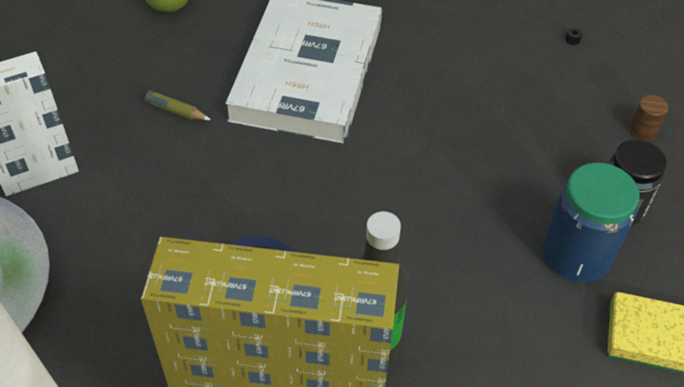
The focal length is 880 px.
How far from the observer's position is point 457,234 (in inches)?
41.91

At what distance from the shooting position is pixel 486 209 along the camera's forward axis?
108.8 centimetres

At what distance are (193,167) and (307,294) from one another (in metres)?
0.486

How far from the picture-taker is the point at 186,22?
4.219 feet

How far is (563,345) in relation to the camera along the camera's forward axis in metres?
0.975

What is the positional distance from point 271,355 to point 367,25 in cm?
64.3

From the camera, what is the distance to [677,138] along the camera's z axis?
1.166 metres

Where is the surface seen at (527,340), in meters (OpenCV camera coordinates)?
(0.207, 0.164, 0.978)

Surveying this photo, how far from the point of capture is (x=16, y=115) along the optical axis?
100.0 cm

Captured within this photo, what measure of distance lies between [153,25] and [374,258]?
64.1 cm

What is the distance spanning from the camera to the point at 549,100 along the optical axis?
1.204m

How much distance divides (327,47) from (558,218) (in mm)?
417

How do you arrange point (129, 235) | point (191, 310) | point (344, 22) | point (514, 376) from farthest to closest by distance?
point (344, 22) → point (129, 235) → point (514, 376) → point (191, 310)

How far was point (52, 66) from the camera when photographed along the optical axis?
1.225 metres

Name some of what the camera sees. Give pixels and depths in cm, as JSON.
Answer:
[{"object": "gear", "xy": [573, 36], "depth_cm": 126.1}, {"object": "jar", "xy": [590, 222], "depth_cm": 93.9}]

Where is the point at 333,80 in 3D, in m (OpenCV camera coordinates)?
(-0.011, -0.151, 1.170)

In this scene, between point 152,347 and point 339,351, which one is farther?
point 152,347

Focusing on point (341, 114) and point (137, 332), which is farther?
point (341, 114)
